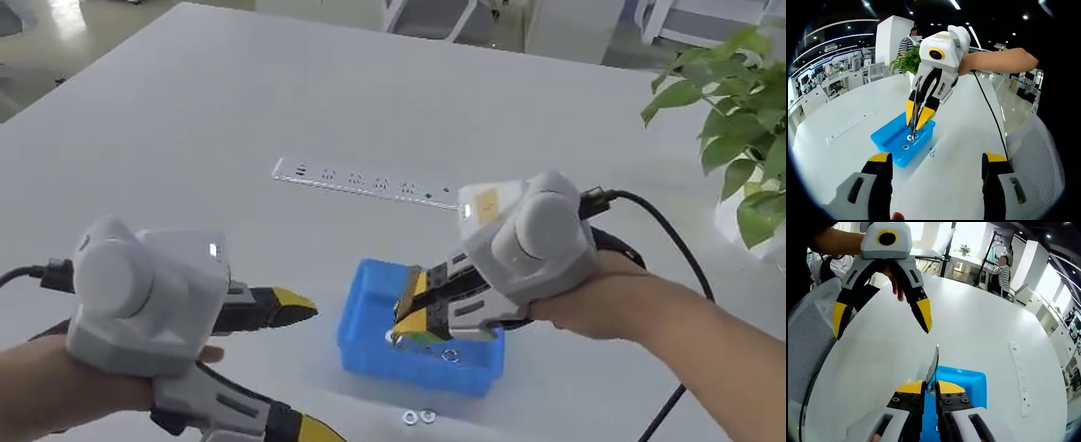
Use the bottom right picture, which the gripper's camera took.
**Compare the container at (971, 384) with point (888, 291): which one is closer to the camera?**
the container at (971, 384)

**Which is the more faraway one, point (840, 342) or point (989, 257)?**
point (989, 257)

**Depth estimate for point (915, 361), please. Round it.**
26 cm

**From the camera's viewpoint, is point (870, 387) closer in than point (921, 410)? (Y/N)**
N

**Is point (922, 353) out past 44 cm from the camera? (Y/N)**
N

